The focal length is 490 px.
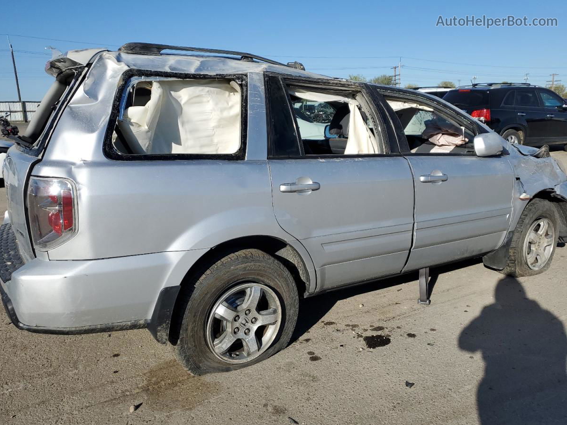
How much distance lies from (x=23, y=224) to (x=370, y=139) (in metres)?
2.39

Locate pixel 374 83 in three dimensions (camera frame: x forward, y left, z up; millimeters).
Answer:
(3818, -707, 1003)

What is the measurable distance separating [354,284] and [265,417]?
120cm

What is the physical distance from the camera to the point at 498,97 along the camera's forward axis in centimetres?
1168

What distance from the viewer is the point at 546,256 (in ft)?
15.5

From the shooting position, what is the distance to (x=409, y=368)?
3080 mm

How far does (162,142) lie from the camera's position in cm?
287

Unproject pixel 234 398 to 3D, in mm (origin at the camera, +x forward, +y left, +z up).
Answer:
(2764, 275, -1042)

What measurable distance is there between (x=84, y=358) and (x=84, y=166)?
1444 millimetres

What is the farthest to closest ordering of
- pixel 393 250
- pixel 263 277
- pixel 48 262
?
1. pixel 393 250
2. pixel 263 277
3. pixel 48 262

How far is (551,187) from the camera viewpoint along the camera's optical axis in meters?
4.44

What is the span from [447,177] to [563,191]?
1.70m

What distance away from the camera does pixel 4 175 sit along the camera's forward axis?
3.22 m

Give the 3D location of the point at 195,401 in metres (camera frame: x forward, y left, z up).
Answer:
(2.73, 0.49, -1.05)

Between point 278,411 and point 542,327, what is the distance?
222cm

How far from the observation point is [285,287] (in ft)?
9.98

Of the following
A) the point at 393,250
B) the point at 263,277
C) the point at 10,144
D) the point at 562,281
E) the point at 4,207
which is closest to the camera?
the point at 263,277

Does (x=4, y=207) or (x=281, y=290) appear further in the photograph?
(x=4, y=207)

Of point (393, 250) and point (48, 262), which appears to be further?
point (393, 250)

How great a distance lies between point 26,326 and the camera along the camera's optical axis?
248 cm

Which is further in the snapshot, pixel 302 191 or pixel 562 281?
pixel 562 281

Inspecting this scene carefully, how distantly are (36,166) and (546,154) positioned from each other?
4.27 metres

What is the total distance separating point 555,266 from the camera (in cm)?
499
